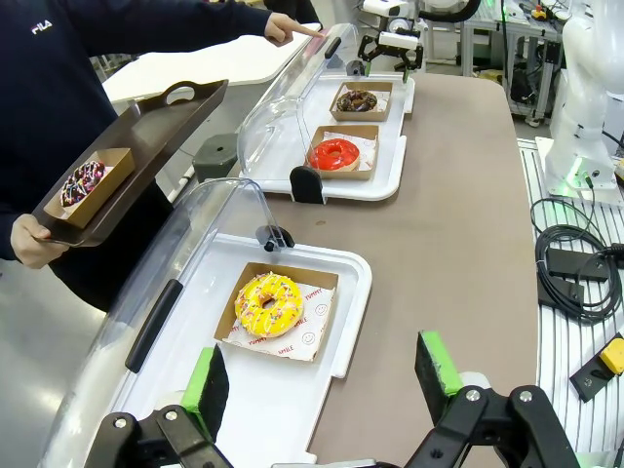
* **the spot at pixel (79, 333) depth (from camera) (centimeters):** 164.7
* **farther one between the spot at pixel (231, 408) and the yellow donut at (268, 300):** yellow donut at (268, 300)
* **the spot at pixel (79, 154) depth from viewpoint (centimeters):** 55.2
